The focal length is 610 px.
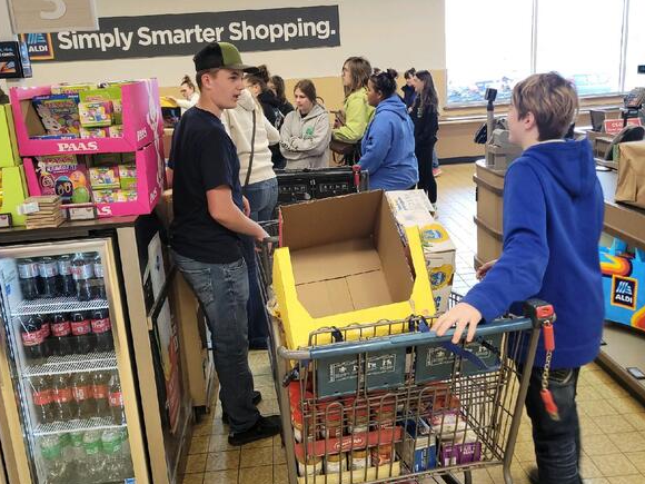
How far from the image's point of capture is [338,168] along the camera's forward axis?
4.17 m

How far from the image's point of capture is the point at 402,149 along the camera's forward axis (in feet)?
14.7

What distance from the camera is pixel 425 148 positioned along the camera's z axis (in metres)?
7.28

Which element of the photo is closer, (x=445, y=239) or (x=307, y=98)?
(x=445, y=239)

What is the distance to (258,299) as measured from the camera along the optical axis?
3811mm

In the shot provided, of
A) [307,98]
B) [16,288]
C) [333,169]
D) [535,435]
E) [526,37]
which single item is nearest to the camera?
[535,435]

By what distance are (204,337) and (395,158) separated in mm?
1975

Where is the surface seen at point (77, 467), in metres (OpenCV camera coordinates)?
(-1.08, 0.99, 2.66)

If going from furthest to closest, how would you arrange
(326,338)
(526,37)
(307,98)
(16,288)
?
(526,37)
(307,98)
(16,288)
(326,338)

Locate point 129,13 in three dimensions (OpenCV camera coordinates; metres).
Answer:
(-2.99, -3.54, 9.39)

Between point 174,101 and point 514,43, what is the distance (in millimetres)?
7930

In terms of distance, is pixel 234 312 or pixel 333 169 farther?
pixel 333 169

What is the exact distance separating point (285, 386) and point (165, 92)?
8.92 meters

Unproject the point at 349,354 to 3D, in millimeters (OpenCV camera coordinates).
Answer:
(71, 292, 1572)

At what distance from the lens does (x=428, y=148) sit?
24.0ft

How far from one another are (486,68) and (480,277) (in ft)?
32.1

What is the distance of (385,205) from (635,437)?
1.82 m

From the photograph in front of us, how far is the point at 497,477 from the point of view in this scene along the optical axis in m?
2.64

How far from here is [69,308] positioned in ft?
7.98

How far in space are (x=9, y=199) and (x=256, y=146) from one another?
1.62 meters

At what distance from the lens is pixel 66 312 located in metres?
2.49

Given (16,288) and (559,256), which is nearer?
(559,256)

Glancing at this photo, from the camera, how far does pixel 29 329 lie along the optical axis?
2474 mm
